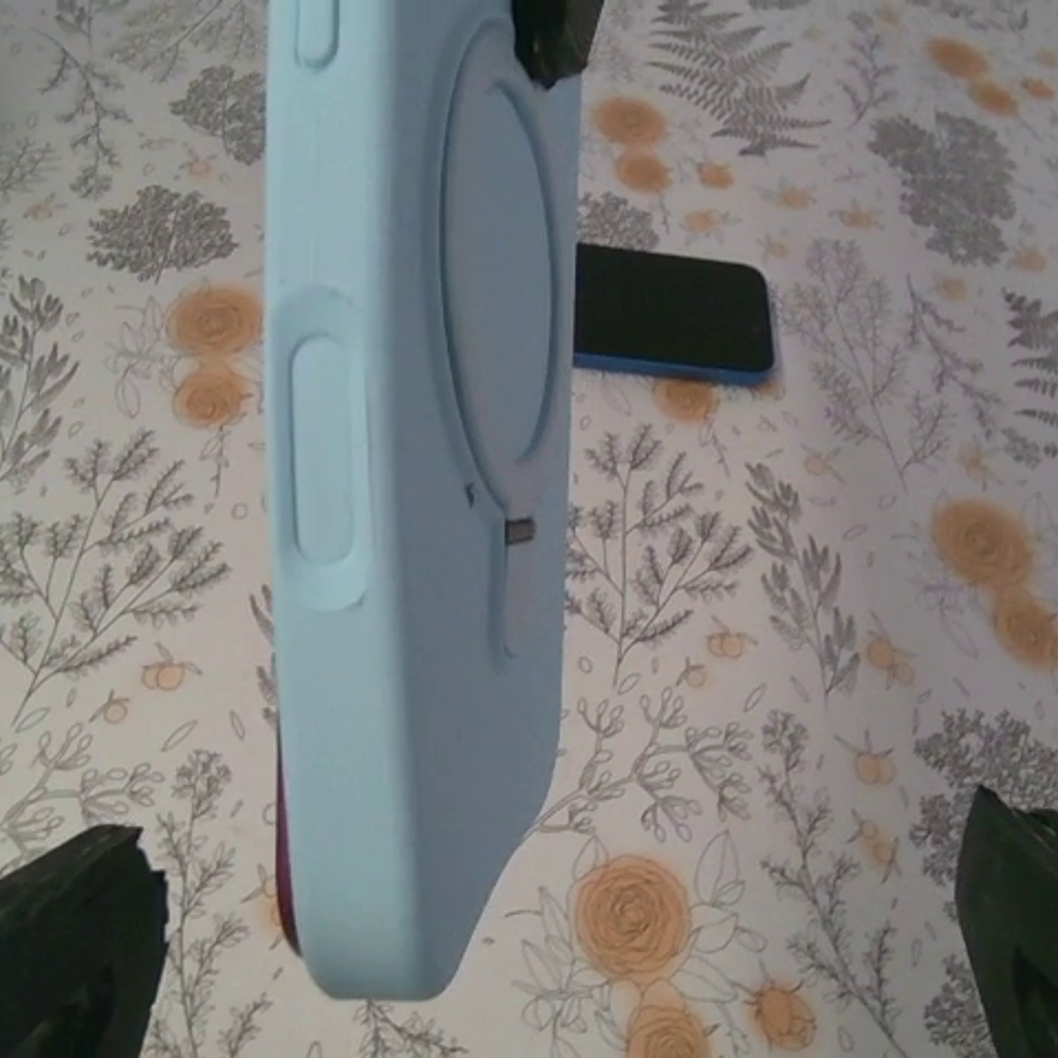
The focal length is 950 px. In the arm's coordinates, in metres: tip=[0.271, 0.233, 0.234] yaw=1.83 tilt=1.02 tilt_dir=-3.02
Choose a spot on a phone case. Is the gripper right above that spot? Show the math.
Phone case: at (417, 137)
Spot straight below the gripper: (437, 1039)
Gap right in the image: about -0.023 m
Gap up in the image: about 0.053 m
Image right, in the arm's axes = (cos(yaw), sin(yaw)) = (cos(1.83), sin(1.83)) = (-0.256, 0.967)
Image up, in the arm's axes = (-sin(yaw), cos(yaw)) = (-0.967, -0.256)
Move = gap right * image right + gap up * image up = -0.023 * (-0.256, 0.967) + 0.053 * (-0.967, -0.256) = (-0.045, -0.036) m
Goal = tip + move = (0.271, 0.233) + (-0.045, -0.036) = (0.226, 0.197) m
Length of the move = sqrt((-0.045)^2 + (-0.036)^2) = 0.058 m
Lined up (within 0.02 m)? 0.058 >= 0.02, so no
